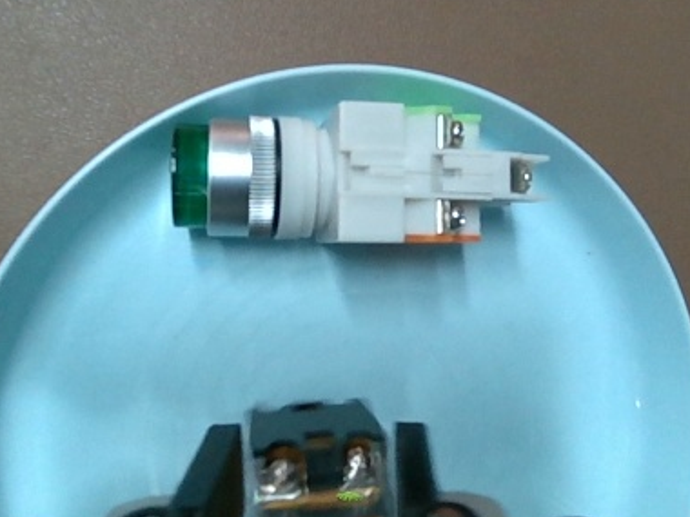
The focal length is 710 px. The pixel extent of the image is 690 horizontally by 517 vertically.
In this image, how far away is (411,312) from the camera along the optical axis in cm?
18.9

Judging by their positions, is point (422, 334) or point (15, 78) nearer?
point (15, 78)

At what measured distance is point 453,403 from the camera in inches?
7.57

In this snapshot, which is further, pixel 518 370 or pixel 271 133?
pixel 518 370

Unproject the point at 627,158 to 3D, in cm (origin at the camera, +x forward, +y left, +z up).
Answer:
(20.1, -8.3, 2.9)

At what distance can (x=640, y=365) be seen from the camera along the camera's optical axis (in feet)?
0.646

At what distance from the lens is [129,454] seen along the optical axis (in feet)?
0.579

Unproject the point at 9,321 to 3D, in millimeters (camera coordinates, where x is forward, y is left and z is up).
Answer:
(162, 76, -14)

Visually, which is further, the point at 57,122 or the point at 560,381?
the point at 560,381

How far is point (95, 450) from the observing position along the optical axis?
17.4 cm

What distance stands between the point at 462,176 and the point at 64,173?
9.6cm

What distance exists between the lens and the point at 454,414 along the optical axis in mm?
192

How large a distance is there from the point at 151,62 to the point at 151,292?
0.188 ft

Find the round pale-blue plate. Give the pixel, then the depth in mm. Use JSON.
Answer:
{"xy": [576, 354], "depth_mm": 199}

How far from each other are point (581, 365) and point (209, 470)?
11.0 cm

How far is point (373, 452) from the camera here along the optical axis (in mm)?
162

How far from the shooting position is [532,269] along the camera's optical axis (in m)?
0.195

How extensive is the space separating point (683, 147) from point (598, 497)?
104 mm
